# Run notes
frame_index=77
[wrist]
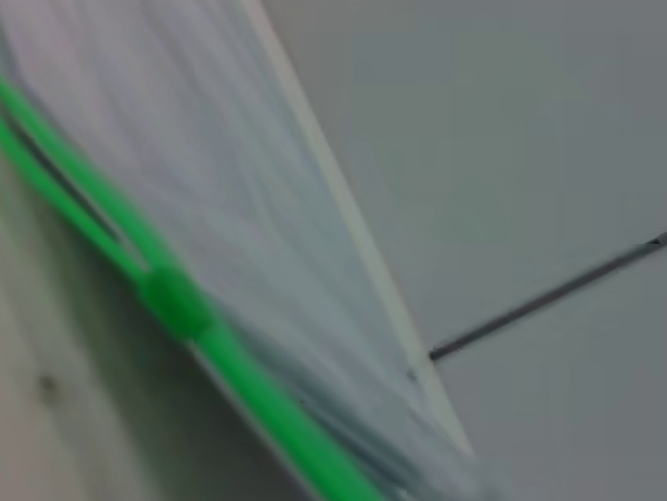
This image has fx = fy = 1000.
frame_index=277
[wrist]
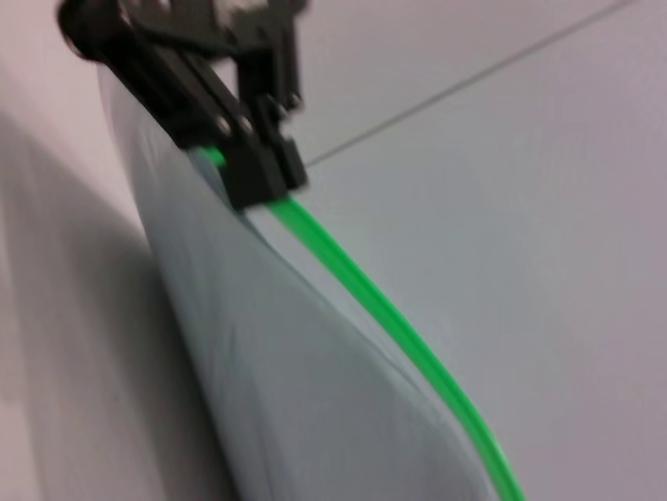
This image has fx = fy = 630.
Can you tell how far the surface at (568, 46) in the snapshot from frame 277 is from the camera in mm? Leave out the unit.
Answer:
487
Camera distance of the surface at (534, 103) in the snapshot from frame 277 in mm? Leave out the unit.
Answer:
475
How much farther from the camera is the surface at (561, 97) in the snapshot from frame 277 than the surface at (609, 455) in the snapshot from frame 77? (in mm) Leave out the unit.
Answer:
76
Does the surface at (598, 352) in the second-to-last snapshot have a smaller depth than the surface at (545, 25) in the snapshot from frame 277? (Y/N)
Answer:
Y
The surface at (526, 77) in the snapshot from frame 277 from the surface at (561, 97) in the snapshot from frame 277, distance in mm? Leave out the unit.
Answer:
31
